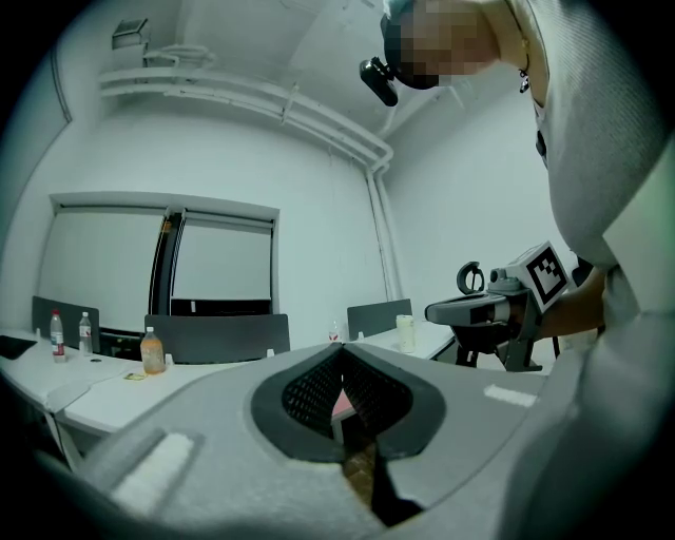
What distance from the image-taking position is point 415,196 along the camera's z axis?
169.3 cm

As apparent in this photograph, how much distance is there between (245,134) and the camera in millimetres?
1115

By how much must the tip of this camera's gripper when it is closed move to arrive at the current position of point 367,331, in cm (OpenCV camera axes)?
(20.6, 45.5, 105.5)

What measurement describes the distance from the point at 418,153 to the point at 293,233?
186.3 cm

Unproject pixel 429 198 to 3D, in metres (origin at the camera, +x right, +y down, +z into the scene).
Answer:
(0.998, -0.745, 1.555)

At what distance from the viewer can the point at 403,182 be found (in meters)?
1.826

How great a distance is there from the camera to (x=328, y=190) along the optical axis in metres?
1.494

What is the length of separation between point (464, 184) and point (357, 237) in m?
1.250

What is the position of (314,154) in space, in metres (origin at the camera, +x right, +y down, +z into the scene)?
(-0.275, -1.233, 1.542)

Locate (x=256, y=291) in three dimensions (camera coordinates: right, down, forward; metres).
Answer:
(-0.604, 0.188, 1.077)

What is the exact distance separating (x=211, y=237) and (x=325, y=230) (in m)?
0.898

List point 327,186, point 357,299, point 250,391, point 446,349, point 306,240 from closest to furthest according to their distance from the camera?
point 250,391 → point 446,349 → point 306,240 → point 357,299 → point 327,186

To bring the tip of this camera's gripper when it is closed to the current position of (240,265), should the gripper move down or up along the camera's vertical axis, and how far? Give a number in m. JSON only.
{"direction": "up", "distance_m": 0.058}

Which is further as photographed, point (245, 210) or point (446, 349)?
point (245, 210)

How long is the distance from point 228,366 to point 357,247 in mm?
1330

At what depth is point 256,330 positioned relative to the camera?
0.781 metres

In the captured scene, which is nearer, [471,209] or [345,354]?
[345,354]

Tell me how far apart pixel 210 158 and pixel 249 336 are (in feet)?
4.375

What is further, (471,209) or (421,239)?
(421,239)

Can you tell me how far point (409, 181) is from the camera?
175.4cm

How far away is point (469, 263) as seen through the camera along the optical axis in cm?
66.0

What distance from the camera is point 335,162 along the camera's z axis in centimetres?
169.6

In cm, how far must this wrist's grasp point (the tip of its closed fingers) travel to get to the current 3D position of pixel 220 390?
8.5

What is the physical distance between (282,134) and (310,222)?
1114 millimetres

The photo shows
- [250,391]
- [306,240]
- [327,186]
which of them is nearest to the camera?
[250,391]

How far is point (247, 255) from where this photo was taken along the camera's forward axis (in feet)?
3.609

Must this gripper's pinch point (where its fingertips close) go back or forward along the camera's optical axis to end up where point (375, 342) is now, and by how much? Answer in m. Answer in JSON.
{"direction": "forward", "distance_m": 0.869}
